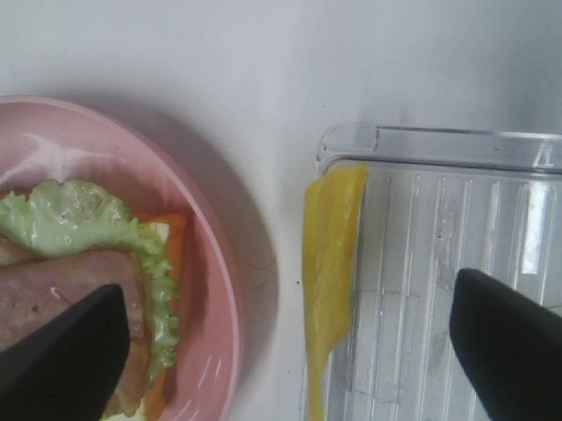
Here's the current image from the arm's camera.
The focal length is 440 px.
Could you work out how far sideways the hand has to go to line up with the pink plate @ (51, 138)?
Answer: 112 mm to the left
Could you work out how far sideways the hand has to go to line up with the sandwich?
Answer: 94 mm to the left
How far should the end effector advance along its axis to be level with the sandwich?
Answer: 83 mm
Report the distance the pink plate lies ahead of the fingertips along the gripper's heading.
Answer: 118 mm
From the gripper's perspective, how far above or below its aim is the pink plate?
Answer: 20 mm up
